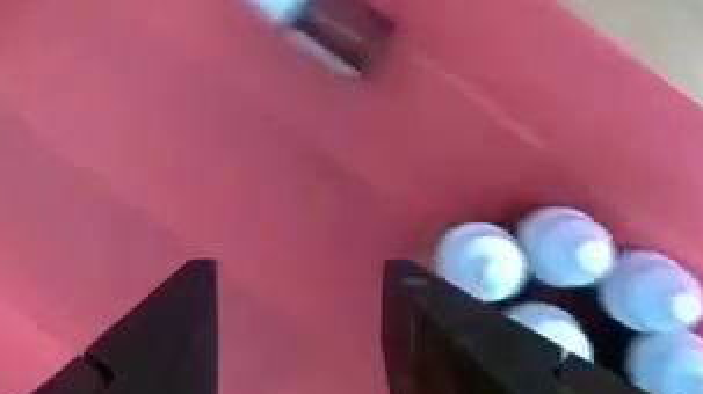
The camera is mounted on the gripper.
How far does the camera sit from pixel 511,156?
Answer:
Depth: 211 mm.
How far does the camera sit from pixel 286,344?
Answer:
Depth: 212 mm.
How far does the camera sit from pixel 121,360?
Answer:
Depth: 72 mm.
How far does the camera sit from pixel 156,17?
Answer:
Depth: 204 mm.
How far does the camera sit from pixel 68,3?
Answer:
Depth: 202 mm.
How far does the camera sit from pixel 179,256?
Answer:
Depth: 207 mm.
